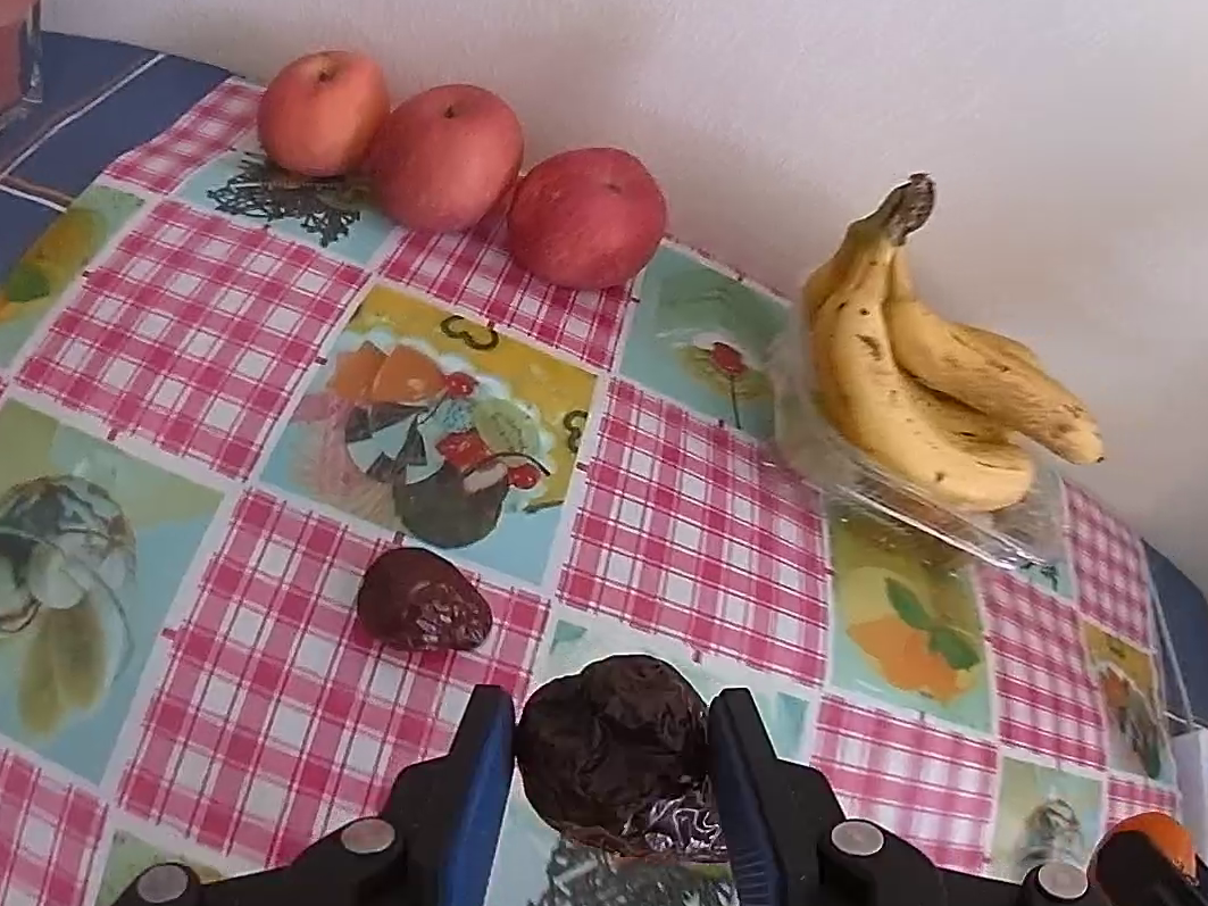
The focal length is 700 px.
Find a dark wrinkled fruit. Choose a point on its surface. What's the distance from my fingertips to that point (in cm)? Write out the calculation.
Where the fingertips would meet: at (601, 702), depth ≈ 13.1 cm
Dark wrinkled fruit: at (417, 600), depth ≈ 21.4 cm
Forward = object depth - fingertip depth = 21.4 - 13.1 = 8.3 cm
Right of the fingertips ≈ -5.8 cm
Down from the fingertips ≈ -0.9 cm
Distance = sqrt(forward^2 + right^2 + down^2) = sqrt(8.3^2 + (-5.8)^2 + (-0.9)^2) = 10.2 cm
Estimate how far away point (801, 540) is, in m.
0.33
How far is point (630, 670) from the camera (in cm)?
12.1
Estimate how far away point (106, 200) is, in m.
0.26
